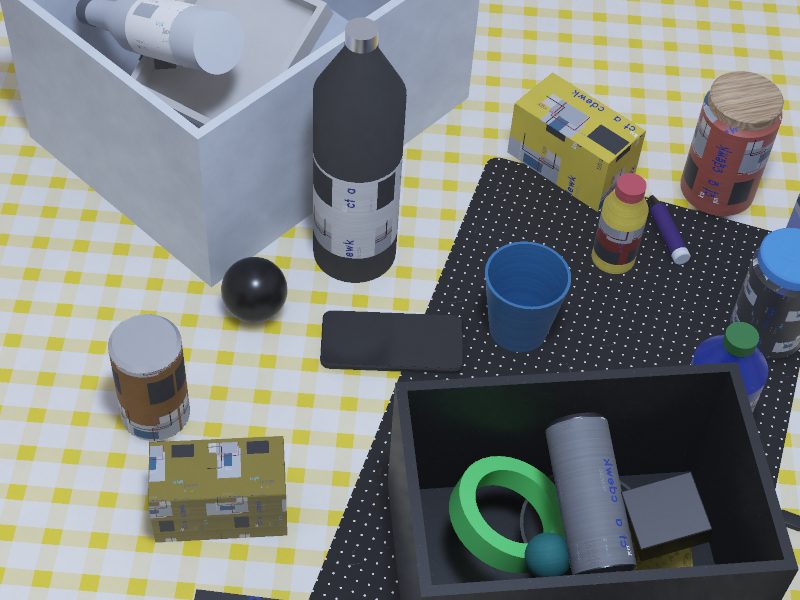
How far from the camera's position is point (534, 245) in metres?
1.454

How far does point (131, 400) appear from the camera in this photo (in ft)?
4.409

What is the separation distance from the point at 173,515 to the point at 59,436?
0.171 meters

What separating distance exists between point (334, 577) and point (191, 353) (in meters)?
0.286

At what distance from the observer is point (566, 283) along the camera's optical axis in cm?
143.3

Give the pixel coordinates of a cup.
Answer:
(528, 286)

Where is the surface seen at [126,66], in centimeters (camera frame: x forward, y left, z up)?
(167.3, 31.2, 26.7)

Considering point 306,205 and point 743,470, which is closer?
point 743,470

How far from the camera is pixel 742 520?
4.124 ft

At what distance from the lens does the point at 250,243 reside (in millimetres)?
1523

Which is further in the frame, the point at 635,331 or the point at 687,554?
the point at 635,331

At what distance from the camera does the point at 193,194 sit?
1.416 meters

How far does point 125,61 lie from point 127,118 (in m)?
0.265

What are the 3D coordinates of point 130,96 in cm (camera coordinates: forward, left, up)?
(139.1, 25.6, 19.3)

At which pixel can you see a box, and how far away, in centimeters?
(574, 140), 155.7 centimeters

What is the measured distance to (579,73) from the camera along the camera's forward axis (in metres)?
1.736

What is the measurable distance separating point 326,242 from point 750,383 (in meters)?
0.446

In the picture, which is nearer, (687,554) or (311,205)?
(687,554)

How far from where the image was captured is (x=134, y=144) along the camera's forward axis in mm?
1447
